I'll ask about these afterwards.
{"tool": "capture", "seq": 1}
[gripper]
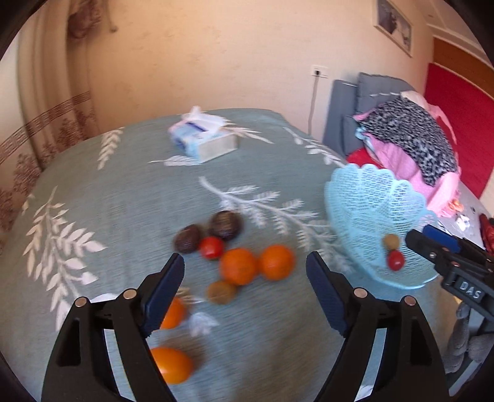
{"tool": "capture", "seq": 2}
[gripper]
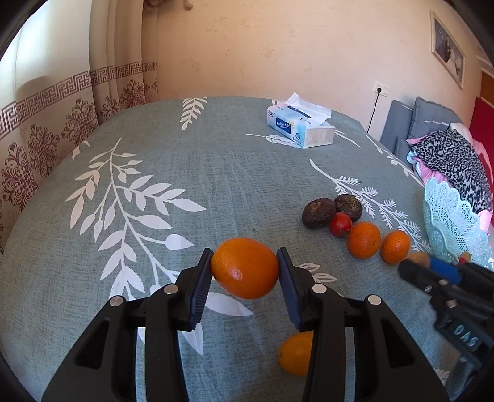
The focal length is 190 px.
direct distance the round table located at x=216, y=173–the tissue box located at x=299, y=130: 178 millimetres.
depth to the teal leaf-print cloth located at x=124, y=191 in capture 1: 284 millimetres.
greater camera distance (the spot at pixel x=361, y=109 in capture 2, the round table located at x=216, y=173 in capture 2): The spot at pixel x=361, y=109 in capture 2.
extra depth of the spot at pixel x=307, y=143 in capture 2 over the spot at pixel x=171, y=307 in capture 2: 263 millimetres.
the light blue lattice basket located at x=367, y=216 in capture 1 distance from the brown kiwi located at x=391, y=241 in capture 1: 61 millimetres.
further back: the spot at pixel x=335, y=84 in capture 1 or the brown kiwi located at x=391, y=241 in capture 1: The spot at pixel x=335, y=84 in capture 1.
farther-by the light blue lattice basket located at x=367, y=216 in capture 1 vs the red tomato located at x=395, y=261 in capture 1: 78 millimetres.
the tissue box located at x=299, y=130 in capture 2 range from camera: 318 millimetres.
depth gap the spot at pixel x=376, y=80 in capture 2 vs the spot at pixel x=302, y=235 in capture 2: 734 millimetres.
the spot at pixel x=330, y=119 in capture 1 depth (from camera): 1378 millimetres.
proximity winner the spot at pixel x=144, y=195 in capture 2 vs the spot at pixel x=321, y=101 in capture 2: The spot at pixel x=144, y=195 in capture 2.
